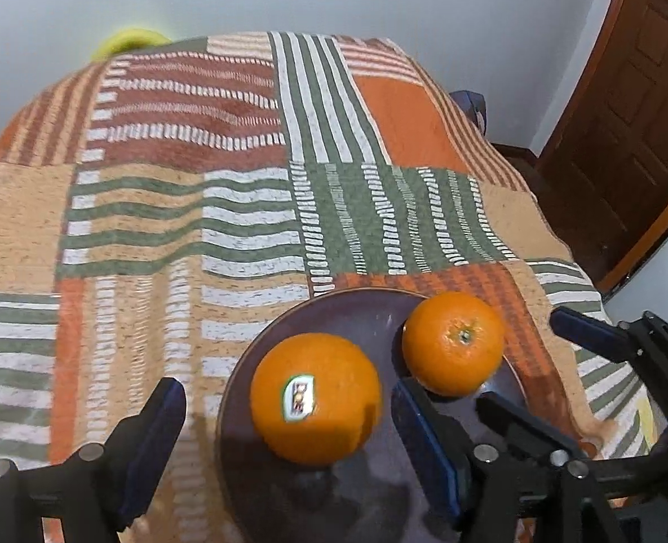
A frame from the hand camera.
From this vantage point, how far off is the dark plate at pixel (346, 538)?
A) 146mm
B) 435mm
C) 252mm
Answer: A
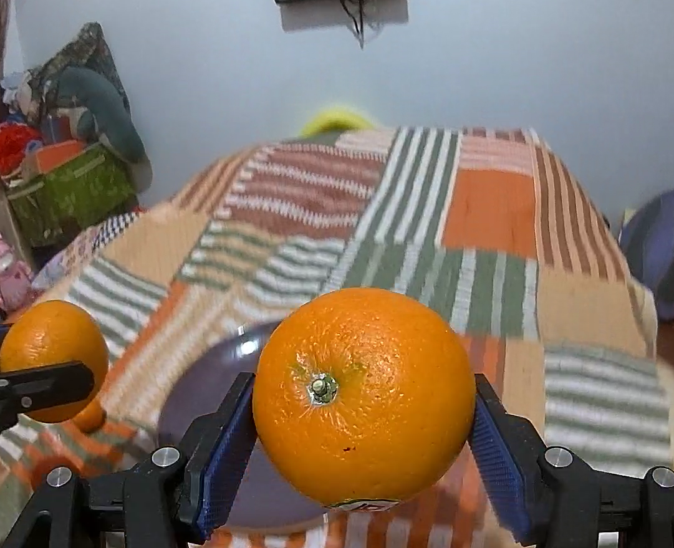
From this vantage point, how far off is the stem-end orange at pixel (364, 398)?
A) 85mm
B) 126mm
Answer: A
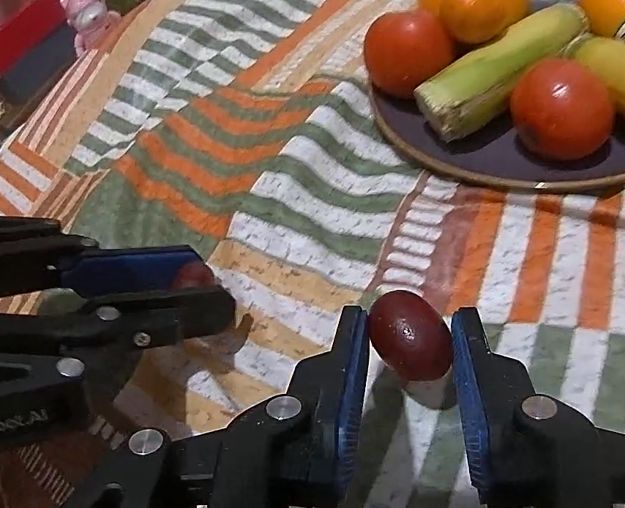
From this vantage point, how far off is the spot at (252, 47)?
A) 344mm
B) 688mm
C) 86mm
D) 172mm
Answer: A
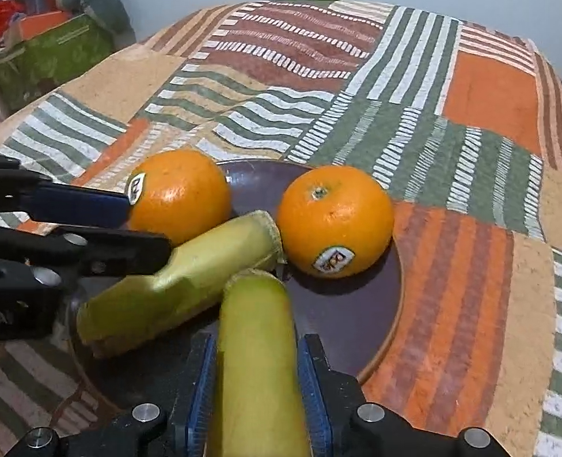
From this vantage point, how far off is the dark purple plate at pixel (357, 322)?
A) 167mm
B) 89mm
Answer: A
